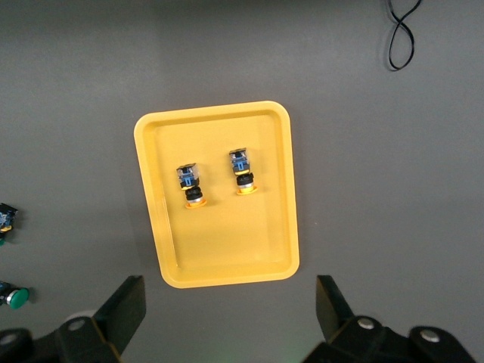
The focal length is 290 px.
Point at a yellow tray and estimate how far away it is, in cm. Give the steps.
Location: (239, 238)
Opposite edges: (209, 107), (228, 283)
Span in the image = √((228 − 209)² + (283 − 107)²) = 177 px
Physical span ≈ 33.5 cm
Distance from the camera = focal length × physical span ÷ span in the image = 290 × 33.5 ÷ 177 = 54.9 cm
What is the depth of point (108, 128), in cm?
52.5
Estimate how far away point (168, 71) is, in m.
0.50
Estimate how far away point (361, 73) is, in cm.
49.9
